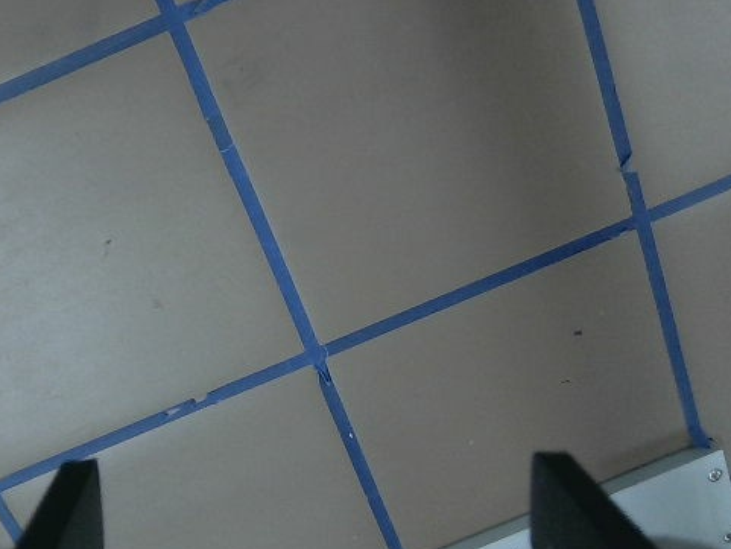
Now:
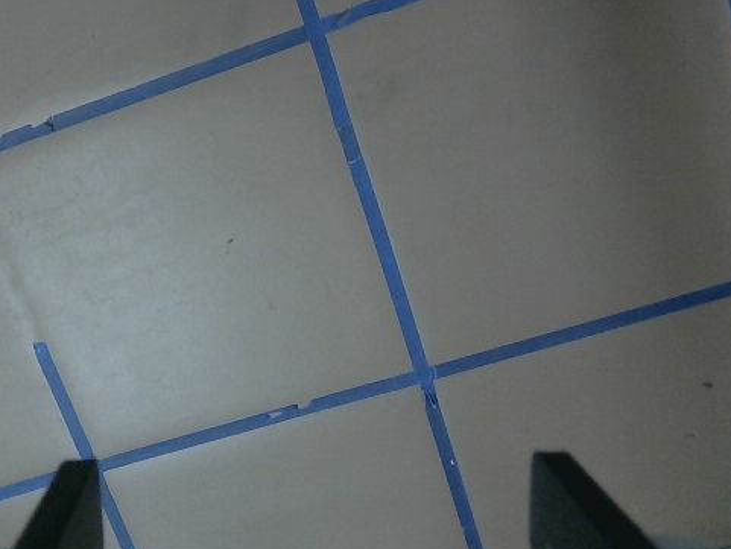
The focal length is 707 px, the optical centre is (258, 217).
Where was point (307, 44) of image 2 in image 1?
[166, 34]
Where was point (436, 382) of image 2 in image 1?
[328, 360]
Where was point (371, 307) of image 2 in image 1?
[258, 294]
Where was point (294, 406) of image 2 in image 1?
[191, 401]
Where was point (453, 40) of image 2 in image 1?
[312, 21]
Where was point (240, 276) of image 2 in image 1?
[122, 276]
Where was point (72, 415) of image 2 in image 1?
out of view
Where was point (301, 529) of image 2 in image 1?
[211, 520]
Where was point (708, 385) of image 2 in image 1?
[579, 333]
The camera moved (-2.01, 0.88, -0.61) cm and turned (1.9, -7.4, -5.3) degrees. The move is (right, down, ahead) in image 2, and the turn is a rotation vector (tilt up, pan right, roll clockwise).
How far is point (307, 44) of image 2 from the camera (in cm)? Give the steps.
In image 1: (166, 34)
Lens distortion: small
With the camera's turn undone = (166, 34) rotated by (-1.9, 7.4, 5.3) degrees = (274, 57)
Disparity in x = 274 - 307 = -33 px
Pixels from centre = 274 - 258 = 16 px
Depth = (focal length * move right - pixels from centre * move ahead) / disparity = (707 * (-2.01) - 16 * (-0.61)) / (-33) = (-1421.07 - (-9.76)) / (-33) = -1411.31 / (-33) = 42.8 cm
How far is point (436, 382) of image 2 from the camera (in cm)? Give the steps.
In image 1: (328, 360)
Lens distortion: small
With the camera's turn undone = (328, 360) rotated by (-1.9, 7.4, 5.3) degrees = (408, 398)
Disparity in x = 408 - 436 = -28 px
Pixels from centre = 408 - 258 = 150 px
Depth = (focal length * move right - pixels from centre * move ahead) / disparity = (707 * (-2.01) - 150 * (-0.61)) / (-28) = (-1421.07 - (-91.5)) / (-28) = -1329.57 / (-28) = 47.5 cm
